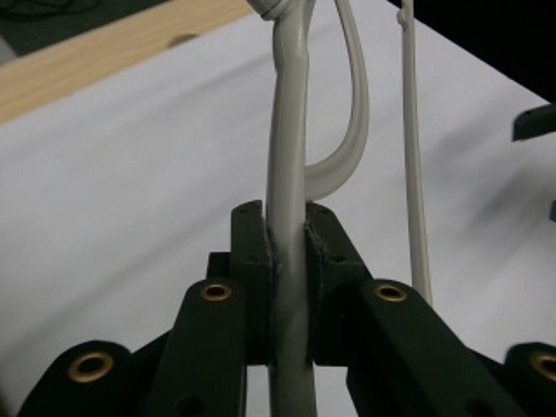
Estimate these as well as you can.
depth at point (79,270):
25.6 centimetres.
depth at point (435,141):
38.3 centimetres.
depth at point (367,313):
7.2 centimetres.
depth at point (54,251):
25.9 centimetres.
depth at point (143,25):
42.0 centimetres.
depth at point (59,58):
37.7 centimetres.
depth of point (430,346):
6.2 centimetres.
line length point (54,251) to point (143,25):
29.1 centimetres.
